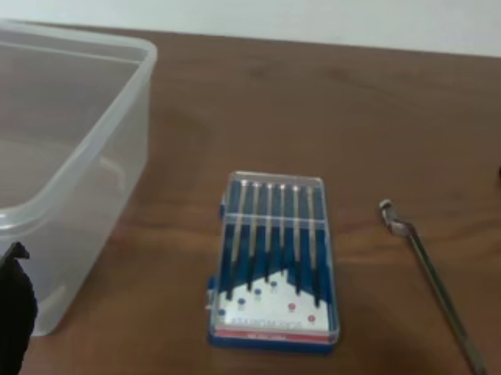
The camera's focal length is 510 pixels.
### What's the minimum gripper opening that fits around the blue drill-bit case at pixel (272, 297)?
Approximately 7 centimetres.

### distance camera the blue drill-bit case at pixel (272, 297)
The camera is 30 centimetres from the blue drill-bit case at pixel (272, 297).

